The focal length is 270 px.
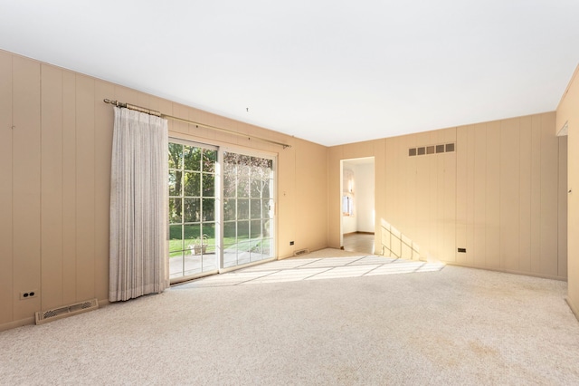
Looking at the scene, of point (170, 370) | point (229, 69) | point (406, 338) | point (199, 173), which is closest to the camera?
point (170, 370)

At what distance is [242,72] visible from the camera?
9.48ft

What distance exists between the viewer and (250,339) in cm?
236

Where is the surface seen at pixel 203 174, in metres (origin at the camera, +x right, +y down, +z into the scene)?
(-1.35, -0.29, 4.23)

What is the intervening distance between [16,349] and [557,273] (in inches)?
257

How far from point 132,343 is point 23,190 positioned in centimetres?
182

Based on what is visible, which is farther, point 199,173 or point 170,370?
point 199,173

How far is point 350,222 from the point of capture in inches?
373

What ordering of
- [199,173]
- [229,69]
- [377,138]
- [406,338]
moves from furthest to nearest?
[377,138], [199,173], [229,69], [406,338]

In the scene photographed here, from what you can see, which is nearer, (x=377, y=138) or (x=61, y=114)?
(x=61, y=114)

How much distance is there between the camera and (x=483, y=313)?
2.87 m

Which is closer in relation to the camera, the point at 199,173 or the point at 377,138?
the point at 199,173

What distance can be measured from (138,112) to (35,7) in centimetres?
147

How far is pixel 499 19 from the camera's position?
205 centimetres

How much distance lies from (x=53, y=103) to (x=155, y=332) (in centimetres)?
252

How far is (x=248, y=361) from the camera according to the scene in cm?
205

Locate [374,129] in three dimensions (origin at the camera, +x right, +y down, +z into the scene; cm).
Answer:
(162, -121, 516)

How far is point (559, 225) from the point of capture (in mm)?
4078

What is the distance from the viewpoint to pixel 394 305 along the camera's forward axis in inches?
122

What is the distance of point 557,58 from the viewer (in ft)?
8.60

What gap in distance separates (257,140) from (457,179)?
374 centimetres

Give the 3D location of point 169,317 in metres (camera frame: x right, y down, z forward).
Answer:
(-1.24, 1.28, 2.80)

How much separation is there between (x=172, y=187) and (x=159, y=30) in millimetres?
2140
